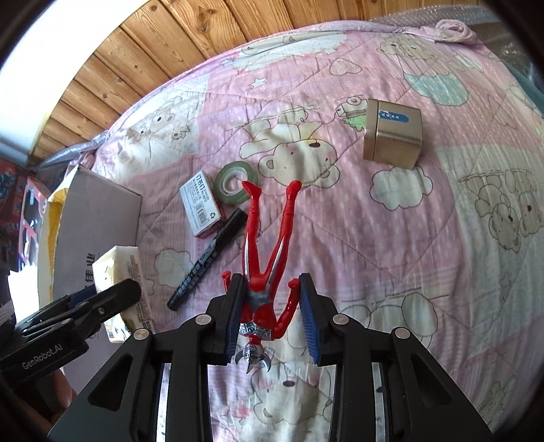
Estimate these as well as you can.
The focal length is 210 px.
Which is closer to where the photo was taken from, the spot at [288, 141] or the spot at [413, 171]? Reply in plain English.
In the depth comparison of the spot at [288, 141] and the spot at [413, 171], the closer one is the spot at [413, 171].
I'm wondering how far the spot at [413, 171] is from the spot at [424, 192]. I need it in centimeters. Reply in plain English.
Measured point to point, the spot at [424, 192] and the spot at [413, 171] are 2.3 cm apart.
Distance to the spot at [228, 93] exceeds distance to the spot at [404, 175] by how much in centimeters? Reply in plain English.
With the spot at [404, 175] set to zero depth, the spot at [228, 93] sits at 11.2 cm.
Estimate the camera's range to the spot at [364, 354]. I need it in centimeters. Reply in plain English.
The depth of the spot at [364, 354] is 5.6 cm.
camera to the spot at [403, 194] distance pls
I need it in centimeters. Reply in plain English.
The spot at [403, 194] lies at roughly 16.0 cm from the camera.
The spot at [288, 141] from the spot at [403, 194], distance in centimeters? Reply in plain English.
Between the spot at [288, 141] and the spot at [403, 194], the distance is 12.9 cm.
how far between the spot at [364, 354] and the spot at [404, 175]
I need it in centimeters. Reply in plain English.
In the real scene, the spot at [364, 354] and the spot at [404, 175] are separated by 16.9 cm, point to point.
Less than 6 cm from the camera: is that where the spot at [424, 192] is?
No.
